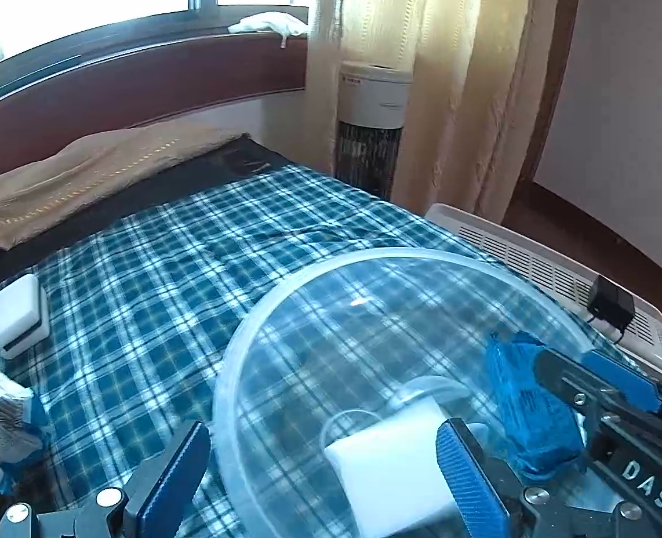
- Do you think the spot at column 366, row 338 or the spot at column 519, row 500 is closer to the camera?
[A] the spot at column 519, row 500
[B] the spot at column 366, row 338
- [A]
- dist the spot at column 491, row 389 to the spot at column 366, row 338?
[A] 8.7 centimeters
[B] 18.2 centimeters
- [A]
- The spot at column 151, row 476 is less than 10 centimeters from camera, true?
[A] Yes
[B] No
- [A]
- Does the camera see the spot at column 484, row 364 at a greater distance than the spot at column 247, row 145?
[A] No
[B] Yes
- [A]
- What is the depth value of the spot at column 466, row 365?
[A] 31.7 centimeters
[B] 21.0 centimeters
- [B]
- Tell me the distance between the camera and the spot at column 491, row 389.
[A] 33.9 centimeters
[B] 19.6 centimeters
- [B]
